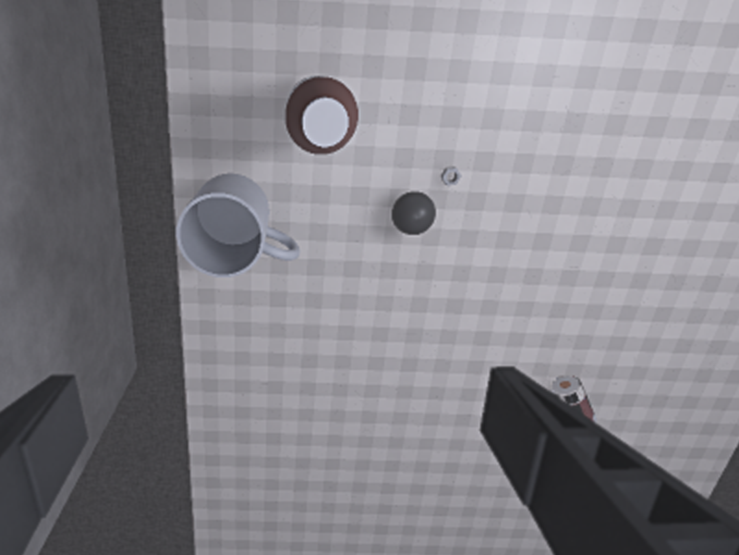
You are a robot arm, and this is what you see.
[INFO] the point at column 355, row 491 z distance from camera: 66 cm
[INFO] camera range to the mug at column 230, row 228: 49 cm
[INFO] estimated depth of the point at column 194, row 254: 43 cm
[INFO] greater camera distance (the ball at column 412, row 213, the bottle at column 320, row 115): the ball
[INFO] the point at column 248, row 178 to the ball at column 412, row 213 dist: 16 cm
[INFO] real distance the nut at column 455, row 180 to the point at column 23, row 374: 66 cm
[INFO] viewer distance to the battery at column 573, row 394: 60 cm
